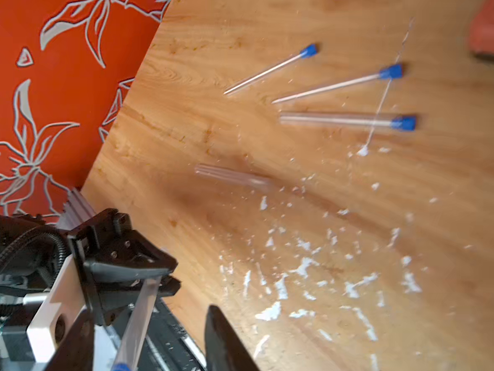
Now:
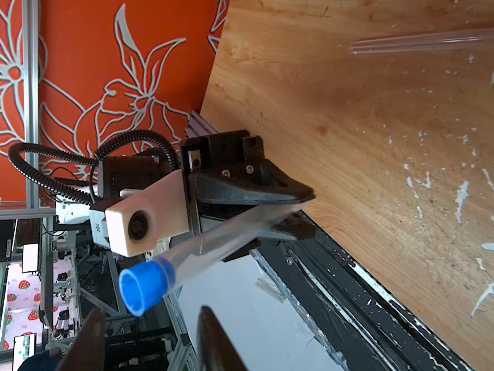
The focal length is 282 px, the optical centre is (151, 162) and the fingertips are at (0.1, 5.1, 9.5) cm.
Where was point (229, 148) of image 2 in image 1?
[108, 229]
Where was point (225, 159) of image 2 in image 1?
[106, 238]
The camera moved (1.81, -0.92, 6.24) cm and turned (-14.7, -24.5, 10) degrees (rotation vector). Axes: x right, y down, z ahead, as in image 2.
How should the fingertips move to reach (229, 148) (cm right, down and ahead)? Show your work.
Same point in image 1: (108, 229)
Lens distortion: small
With the camera's turn undone = (108, 229) rotated by (14.7, 24.5, -10) degrees = (237, 151)
Disparity in x = 237 - 229 = 8 px, too small to triangulate
Depth ~ 22.3 cm
Right of the camera = (x - centre x) * depth / focal length = (229 - 151) * 22.3 / 282 = 6.2 cm
Down from the camera = (y - centre y) * depth / focal length = (148 - 162) * 22.3 / 282 = -1.1 cm
From the fingertips = (right, down, depth) - fingertips = (6.2, -1.1, 22.3) - (0.1, 5.1, 9.5) = (6.1, -6.2, 12.8) cm
Between the fingers? no
